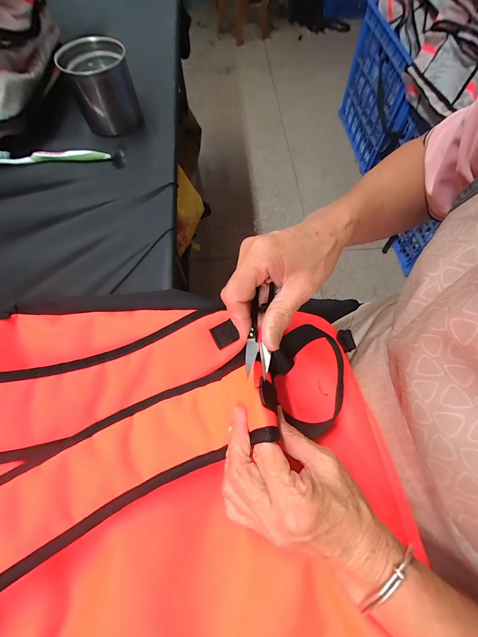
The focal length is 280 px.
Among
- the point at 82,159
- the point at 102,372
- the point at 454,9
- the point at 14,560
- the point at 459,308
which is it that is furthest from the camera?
the point at 454,9

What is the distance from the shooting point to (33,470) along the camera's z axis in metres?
0.236

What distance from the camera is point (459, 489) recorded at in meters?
0.152

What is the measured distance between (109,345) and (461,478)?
11.89 inches

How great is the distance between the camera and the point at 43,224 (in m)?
0.403

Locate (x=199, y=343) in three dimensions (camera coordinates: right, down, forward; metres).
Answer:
(-0.042, 0.027, 0.297)

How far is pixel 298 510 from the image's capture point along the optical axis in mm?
176

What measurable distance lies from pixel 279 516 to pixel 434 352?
141 mm

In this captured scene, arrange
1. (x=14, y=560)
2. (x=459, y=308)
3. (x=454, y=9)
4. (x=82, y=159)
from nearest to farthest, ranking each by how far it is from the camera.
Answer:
1. (x=459, y=308)
2. (x=14, y=560)
3. (x=82, y=159)
4. (x=454, y=9)

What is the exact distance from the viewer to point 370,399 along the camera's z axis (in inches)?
11.67

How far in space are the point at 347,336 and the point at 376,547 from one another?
8.00 inches

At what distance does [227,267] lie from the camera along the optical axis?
1.323m

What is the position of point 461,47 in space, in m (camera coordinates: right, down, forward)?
(0.684, -0.834, 0.849)

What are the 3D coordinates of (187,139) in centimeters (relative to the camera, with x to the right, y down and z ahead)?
(-17.6, -61.1, 94.2)

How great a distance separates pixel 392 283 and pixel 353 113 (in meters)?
1.101

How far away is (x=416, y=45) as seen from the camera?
120.4 cm

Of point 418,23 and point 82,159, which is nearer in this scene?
point 82,159

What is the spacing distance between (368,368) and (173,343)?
217mm

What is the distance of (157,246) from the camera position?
15.12 inches

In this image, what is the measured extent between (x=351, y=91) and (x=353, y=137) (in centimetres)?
26.1

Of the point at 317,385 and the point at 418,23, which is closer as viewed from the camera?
the point at 317,385

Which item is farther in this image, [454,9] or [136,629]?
[454,9]

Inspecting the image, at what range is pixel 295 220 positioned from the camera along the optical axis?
4.783 feet
